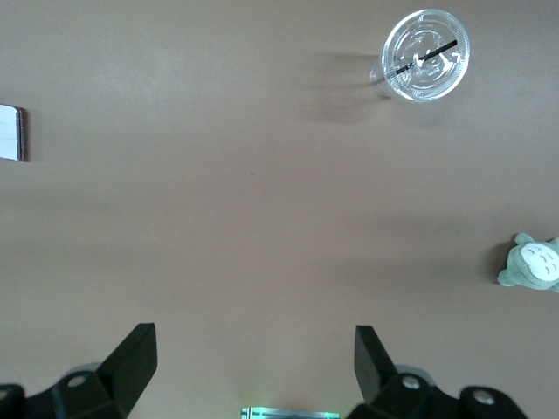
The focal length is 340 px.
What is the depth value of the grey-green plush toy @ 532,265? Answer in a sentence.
From where the picture was taken, the grey-green plush toy @ 532,265 is about 52.5 cm away.
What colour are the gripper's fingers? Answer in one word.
Black
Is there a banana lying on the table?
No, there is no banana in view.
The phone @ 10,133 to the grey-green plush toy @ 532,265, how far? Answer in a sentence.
Between the phone @ 10,133 and the grey-green plush toy @ 532,265, the distance is 85.1 cm.
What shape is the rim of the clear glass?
The rim of the glass is round.
